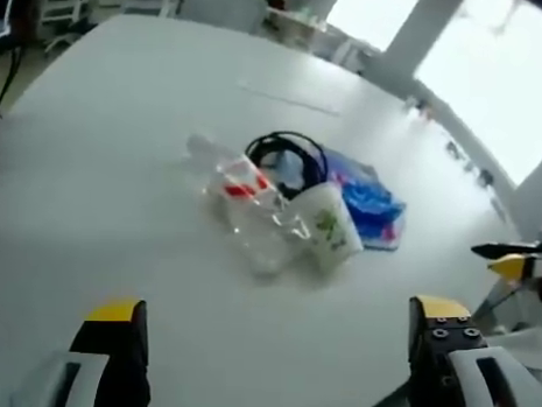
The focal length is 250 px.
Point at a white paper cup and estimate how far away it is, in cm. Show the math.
Position in the image: (318, 206)
Edge pixels: (307, 190), (348, 257)
Size in the image = sqrt((348 - 307)^2 + (257 - 190)^2) = 79 px
True size: about 8.1 cm
Depth = focal length * true size / size in the image = 250 * 8.1 / 79 = 25.6 cm
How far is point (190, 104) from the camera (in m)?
0.39
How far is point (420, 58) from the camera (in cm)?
221.2
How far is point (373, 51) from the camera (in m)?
2.82
